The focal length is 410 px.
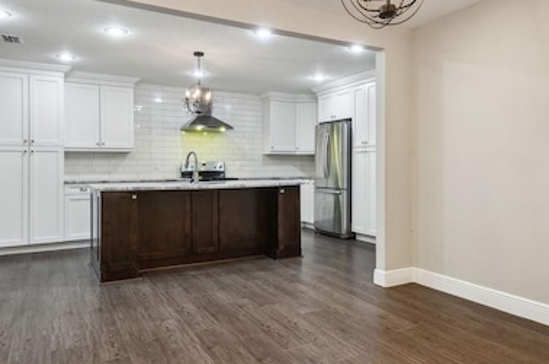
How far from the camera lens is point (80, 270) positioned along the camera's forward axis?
15.3 feet

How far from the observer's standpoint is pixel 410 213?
401 cm

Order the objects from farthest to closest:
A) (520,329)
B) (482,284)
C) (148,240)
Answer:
(148,240) → (482,284) → (520,329)

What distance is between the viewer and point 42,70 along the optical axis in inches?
211

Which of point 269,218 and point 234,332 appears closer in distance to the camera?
point 234,332

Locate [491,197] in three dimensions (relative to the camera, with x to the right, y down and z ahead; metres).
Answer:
(1.78, 0.12, 3.29)

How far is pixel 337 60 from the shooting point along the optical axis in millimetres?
5110

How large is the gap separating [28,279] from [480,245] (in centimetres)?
431

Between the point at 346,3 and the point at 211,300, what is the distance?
9.07ft

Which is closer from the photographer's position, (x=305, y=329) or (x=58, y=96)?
(x=305, y=329)

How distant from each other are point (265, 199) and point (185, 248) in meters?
1.14

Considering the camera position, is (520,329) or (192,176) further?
(192,176)

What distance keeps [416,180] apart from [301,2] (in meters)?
1.99

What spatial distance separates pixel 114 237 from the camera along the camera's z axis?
4.22 meters

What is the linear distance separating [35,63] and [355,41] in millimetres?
4137

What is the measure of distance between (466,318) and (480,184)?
42.4 inches

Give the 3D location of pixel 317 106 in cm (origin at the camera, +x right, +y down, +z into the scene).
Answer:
(80, -139, 736)

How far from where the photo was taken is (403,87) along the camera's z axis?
393 cm

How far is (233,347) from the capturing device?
2680mm

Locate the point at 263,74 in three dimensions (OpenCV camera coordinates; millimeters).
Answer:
(-143, -1587, 5943)

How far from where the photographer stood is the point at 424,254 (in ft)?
12.8

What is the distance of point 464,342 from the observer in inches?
105

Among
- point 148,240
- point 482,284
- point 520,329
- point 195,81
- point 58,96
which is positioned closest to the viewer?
point 520,329
